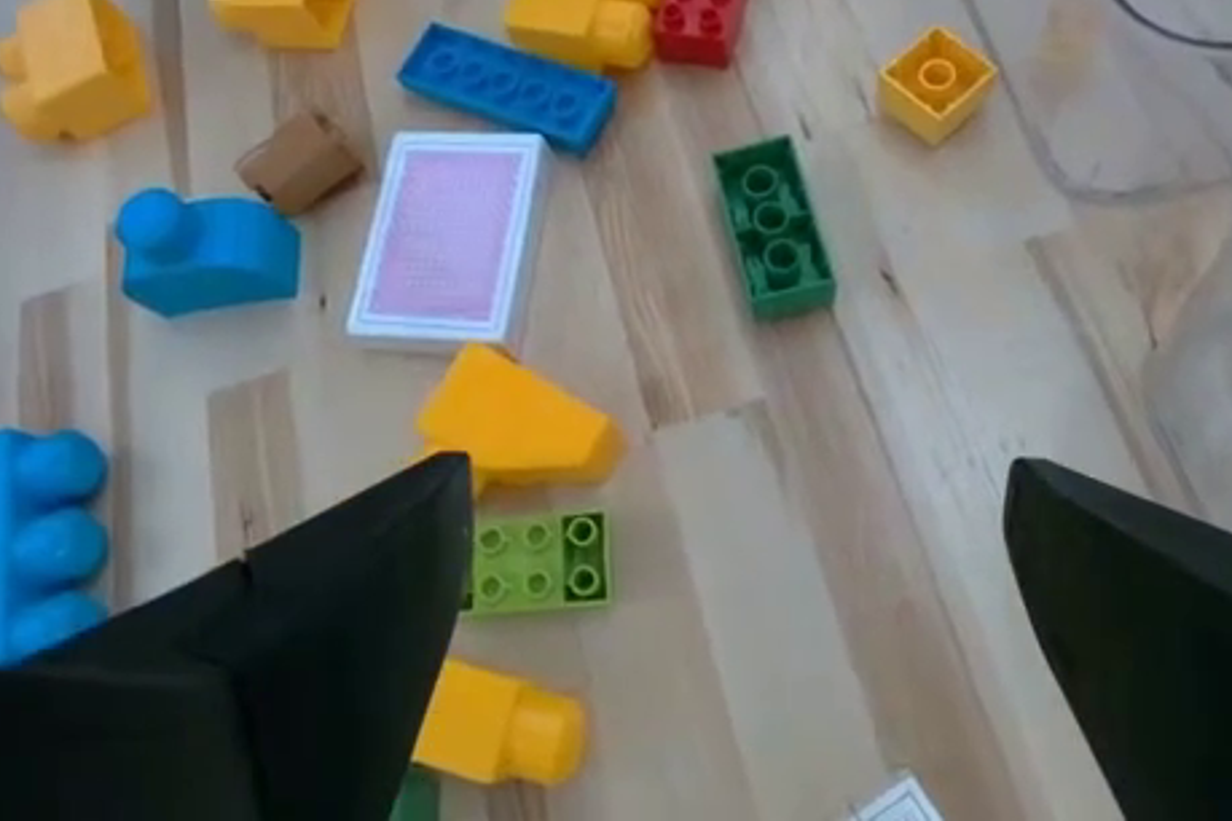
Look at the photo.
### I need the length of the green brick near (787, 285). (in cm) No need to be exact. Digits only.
7

